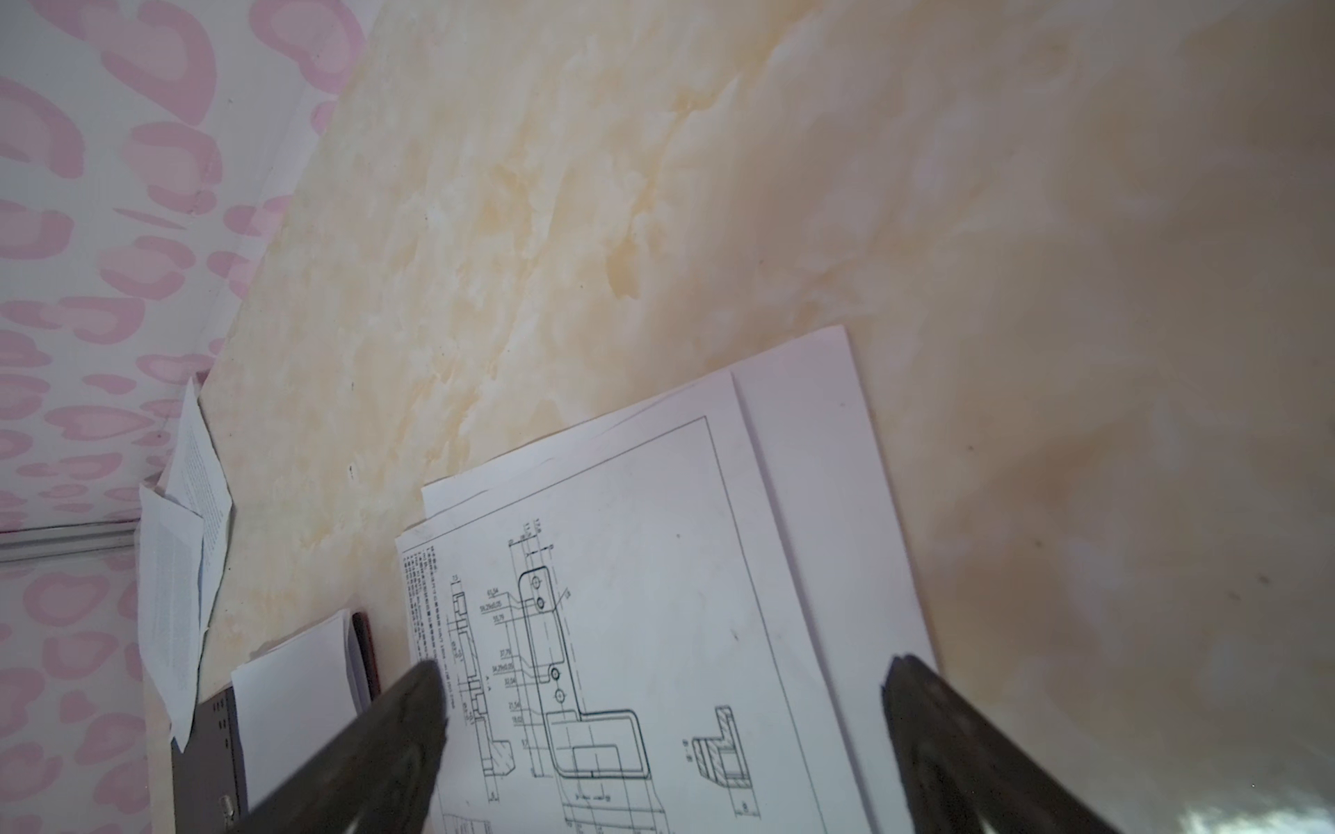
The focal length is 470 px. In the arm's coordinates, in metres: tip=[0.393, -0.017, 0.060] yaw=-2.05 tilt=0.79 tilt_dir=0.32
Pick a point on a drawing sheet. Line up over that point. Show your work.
Drawing sheet: at (605, 612)
Where the gripper would land: (758, 612)
Gap right in the picture ≈ -0.059 m
Gap up in the picture ≈ -0.012 m
Picture right, in the arm's axes = (cos(yaw), sin(yaw)) = (cos(-2.05), sin(-2.05)) = (-0.461, -0.887)
Picture up, in the arm's axes = (-sin(yaw), cos(yaw)) = (0.887, -0.461)
Move = gap right × picture right + gap up × picture up = -0.059 × (-0.461, -0.887) + (-0.012) × (0.887, -0.461) = (0.017, 0.058) m
New position = tip + move = (0.393, -0.017) + (0.017, 0.058) = (0.410, 0.041) m
Length of the move = √(0.017² + 0.058²) = 0.060 m
Lined up to begin with (within 0.02 m)? 0.060 ≥ 0.02, so no
